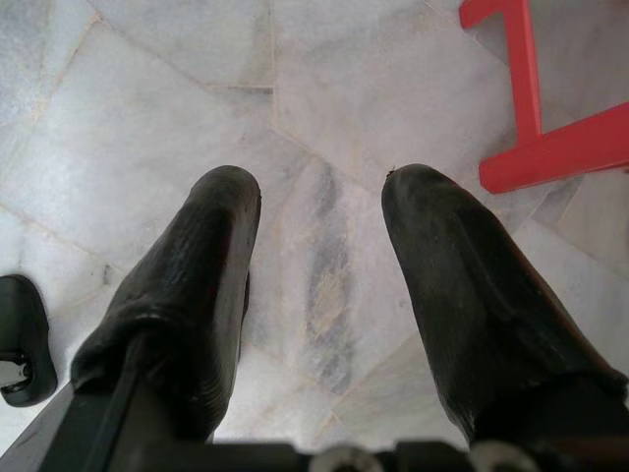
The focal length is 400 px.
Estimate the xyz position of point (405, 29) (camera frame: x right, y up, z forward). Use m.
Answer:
(0.156, 0.343, 0.672)

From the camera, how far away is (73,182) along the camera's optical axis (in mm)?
586

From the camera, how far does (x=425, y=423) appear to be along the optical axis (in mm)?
671

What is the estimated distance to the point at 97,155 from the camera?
1.940 feet

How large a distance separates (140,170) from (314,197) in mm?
271

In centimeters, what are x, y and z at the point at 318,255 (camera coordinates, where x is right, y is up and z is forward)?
(0.8, -4.1, 64.3)

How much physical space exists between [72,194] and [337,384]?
50.8 centimetres

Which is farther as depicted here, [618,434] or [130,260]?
[130,260]

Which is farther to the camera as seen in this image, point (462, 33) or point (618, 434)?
point (462, 33)

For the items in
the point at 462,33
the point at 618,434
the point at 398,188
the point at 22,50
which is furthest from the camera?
the point at 462,33

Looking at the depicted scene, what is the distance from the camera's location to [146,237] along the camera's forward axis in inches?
23.64

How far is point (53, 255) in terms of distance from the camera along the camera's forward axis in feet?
1.909

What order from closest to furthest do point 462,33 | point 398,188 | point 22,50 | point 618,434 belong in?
point 618,434
point 398,188
point 22,50
point 462,33

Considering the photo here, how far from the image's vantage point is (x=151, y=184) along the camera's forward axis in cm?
60.2

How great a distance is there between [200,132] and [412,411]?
577 millimetres

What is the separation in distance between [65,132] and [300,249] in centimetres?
39.4

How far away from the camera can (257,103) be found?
0.628 metres

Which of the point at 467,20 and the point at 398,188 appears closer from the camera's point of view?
the point at 398,188

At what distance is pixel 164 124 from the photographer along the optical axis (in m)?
0.606

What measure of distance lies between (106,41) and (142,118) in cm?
12.4

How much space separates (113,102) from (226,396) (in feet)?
2.058

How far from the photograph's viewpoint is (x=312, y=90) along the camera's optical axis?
0.643 metres

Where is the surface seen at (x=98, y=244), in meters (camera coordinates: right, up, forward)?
(-0.324, -0.022, 0.591)
